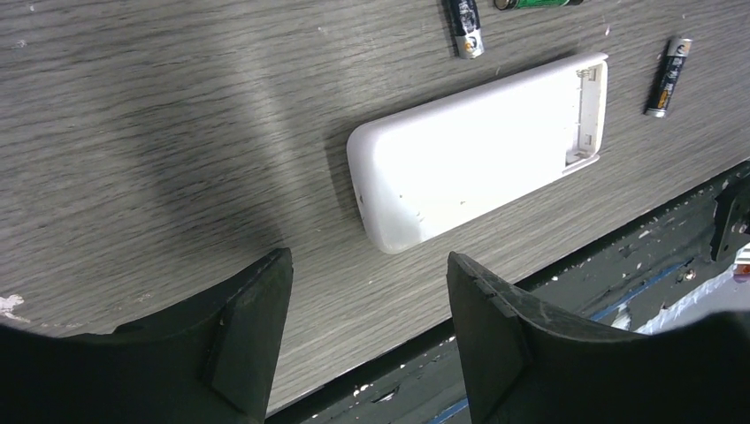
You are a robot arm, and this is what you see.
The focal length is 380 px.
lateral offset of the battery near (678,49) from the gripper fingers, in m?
0.169 to the right
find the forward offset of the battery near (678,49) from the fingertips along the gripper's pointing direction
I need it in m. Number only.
0.118
